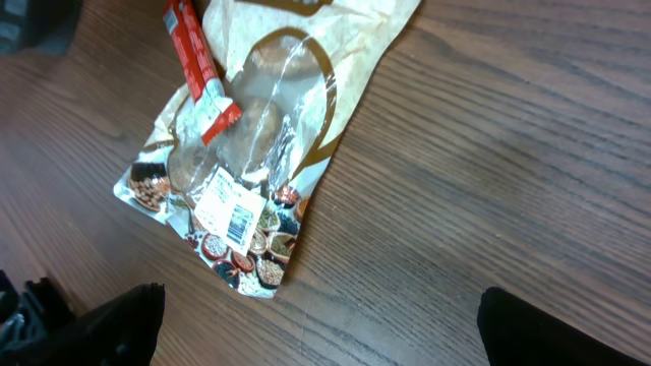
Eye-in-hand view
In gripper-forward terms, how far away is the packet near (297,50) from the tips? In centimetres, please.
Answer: The forward offset of the packet near (297,50) from the gripper's fingertips along the approach axis is 13cm.
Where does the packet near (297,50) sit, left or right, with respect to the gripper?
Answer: Relative to the gripper, the packet near (297,50) is on the left.
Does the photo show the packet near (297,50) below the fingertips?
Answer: No.
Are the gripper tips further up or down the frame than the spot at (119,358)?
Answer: In the frame, the gripper tips appear further up.
